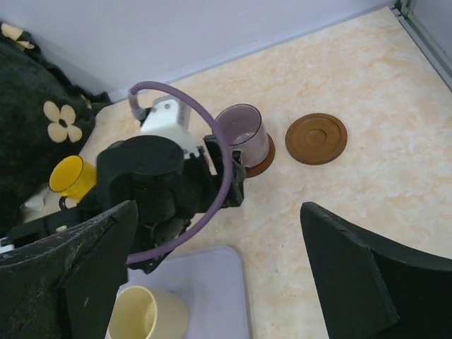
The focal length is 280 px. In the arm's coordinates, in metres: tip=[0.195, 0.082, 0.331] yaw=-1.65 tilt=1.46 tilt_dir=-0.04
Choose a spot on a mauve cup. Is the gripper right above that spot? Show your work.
Mauve cup: pixel (241, 123)
Spot straight below the gripper: (298, 299)
Error right in the picture ~ -0.055 m
Error up in the picture ~ 0.301 m
Picture right, in the arm's axes = (cos(yaw), sin(yaw)) = (cos(-1.65), sin(-1.65)) = (-0.079, -0.997)
Picture up, in the arm's axes = (-sin(yaw), cos(yaw)) = (0.997, -0.079)
Move = error right * picture right + error up * picture up = -0.055 * (-0.079, -0.997) + 0.301 * (0.997, -0.079) = (0.304, 0.031) m
Target = tip + move = (0.195, 0.082) + (0.304, 0.031) = (0.499, 0.113) m
Length of the move = sqrt(0.304**2 + 0.031**2) = 0.306 m
Lined up (within 0.02 m)? 0.306 >= 0.02, so no
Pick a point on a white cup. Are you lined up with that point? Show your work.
White cup: pixel (146, 313)
Spot straight below the gripper: (298, 299)
Error right in the picture ~ -0.239 m
Error up in the picture ~ -0.012 m
Picture right, in the arm's axes = (cos(yaw), sin(yaw)) = (cos(-1.65), sin(-1.65)) = (-0.079, -0.997)
Picture up, in the arm's axes = (-sin(yaw), cos(yaw)) = (0.997, -0.079)
Move = error right * picture right + error up * picture up = -0.239 * (-0.079, -0.997) + (-0.012) * (0.997, -0.079) = (0.007, 0.239) m
Target = tip + move = (0.195, 0.082) + (0.007, 0.239) = (0.202, 0.321) m
Length of the move = sqrt(0.007**2 + 0.239**2) = 0.239 m
Lined up (within 0.02 m)? 0.239 >= 0.02, so no
